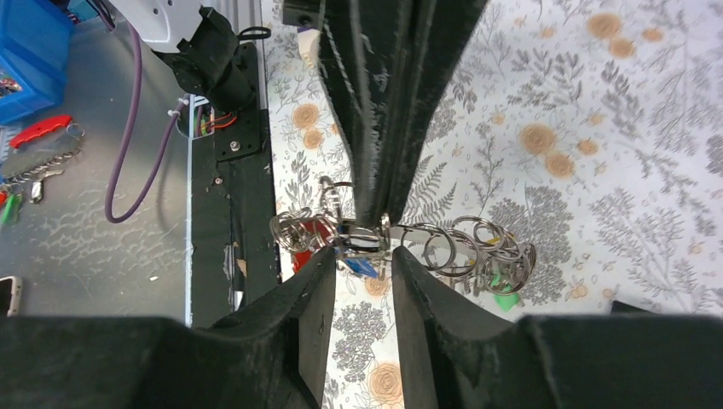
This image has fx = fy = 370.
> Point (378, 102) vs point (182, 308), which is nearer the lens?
point (378, 102)
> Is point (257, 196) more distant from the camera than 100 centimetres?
no
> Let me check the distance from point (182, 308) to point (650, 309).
52.4 centimetres
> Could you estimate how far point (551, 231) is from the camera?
40.1 centimetres
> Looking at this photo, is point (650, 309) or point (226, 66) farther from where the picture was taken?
point (226, 66)
